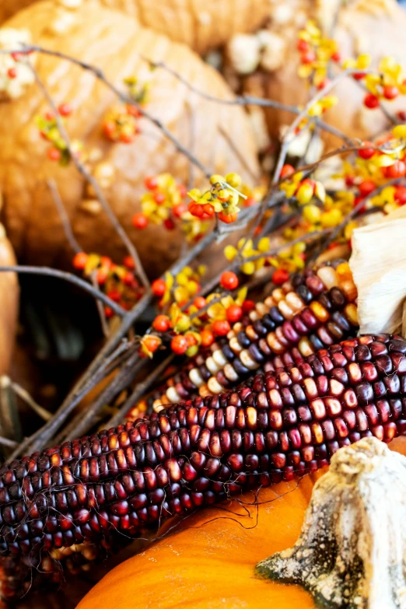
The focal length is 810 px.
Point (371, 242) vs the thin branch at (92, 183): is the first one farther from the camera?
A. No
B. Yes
A
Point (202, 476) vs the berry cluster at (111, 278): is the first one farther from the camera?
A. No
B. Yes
A
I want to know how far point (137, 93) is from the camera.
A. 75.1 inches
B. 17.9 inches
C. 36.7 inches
B
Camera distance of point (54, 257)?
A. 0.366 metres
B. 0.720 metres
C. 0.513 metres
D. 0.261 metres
C
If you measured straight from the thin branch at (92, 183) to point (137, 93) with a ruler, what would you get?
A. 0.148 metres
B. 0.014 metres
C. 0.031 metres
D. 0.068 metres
D
